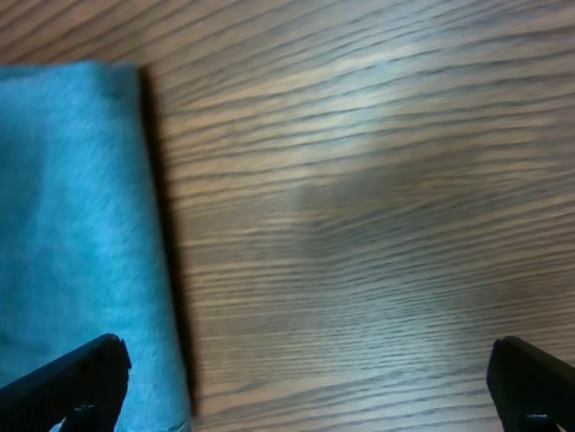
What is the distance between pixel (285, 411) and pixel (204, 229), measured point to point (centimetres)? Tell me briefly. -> Looks like 12.0 cm.
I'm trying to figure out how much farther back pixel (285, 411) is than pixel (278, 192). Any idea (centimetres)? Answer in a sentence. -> Depth difference is 3.2 cm.
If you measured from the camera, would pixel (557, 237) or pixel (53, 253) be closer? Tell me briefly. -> pixel (557, 237)
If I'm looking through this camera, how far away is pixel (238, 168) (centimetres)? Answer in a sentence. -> I'd estimate 20.5 cm.
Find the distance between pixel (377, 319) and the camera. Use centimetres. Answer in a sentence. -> Pixel (377, 319) sits about 20.5 cm away.
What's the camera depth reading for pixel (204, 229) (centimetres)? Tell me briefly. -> 21.9 cm or so.
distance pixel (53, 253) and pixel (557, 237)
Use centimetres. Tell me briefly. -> Around 26.6 cm.
